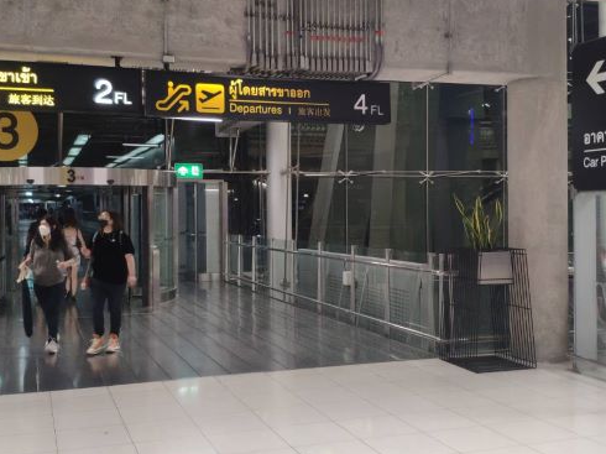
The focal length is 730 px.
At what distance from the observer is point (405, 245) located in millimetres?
15614

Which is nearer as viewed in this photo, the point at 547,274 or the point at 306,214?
the point at 547,274

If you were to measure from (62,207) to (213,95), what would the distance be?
9899 millimetres

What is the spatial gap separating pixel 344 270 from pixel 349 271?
16cm

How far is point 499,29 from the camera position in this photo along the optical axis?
7062 millimetres

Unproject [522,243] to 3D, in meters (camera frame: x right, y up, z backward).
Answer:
(2.20, -0.16, -7.38)

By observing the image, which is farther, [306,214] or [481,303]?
[306,214]

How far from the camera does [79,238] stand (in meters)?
9.96

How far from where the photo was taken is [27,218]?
1485cm

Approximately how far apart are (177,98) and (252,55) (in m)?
0.77

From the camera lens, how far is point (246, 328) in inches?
364

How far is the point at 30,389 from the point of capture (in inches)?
243

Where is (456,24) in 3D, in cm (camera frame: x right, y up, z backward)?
(146, 193, -690)

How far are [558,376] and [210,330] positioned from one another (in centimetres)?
420

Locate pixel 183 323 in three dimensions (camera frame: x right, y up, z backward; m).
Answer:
(-1.58, -1.27, -9.68)

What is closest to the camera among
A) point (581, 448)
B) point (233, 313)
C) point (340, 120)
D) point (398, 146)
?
point (581, 448)

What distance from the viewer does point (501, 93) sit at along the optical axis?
48.5 feet

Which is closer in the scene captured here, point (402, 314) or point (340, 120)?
point (340, 120)

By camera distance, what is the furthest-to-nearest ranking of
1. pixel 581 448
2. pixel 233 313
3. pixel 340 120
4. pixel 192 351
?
pixel 233 313 → pixel 192 351 → pixel 340 120 → pixel 581 448

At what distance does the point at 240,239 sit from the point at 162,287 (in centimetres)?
337

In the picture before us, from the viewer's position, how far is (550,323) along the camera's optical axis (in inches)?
284

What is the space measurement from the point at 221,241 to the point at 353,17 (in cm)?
997

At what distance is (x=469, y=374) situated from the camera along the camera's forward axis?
22.2 feet
